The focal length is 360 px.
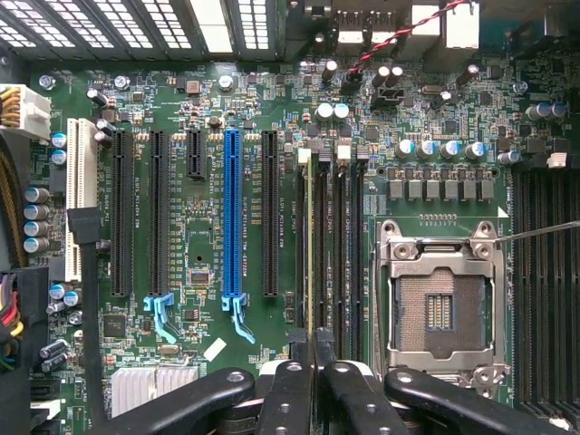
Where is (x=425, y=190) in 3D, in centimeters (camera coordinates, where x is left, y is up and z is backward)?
(-7.7, 1.8, -20.0)

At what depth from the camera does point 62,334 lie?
198 millimetres

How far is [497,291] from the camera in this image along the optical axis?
0.202 meters

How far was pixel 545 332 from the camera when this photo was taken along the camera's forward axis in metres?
0.202

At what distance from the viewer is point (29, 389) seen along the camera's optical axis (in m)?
0.175

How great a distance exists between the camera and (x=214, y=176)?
20.2 cm

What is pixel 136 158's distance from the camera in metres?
0.201

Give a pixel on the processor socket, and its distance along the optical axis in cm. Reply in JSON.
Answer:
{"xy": [439, 309], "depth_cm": 20.0}

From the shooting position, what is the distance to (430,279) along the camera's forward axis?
7.86 inches

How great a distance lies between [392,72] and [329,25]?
0.042 m

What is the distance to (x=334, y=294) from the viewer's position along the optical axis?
19.9 centimetres

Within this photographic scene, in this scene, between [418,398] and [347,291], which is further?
[347,291]

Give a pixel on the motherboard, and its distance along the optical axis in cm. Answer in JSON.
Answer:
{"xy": [209, 181], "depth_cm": 20.1}

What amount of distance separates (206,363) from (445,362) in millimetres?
134

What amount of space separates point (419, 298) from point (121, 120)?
0.195m

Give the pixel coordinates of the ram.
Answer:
(310,246)

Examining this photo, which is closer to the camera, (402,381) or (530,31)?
(402,381)

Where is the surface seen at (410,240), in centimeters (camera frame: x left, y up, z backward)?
(-6.8, -1.0, -20.0)

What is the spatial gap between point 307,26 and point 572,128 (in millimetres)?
165
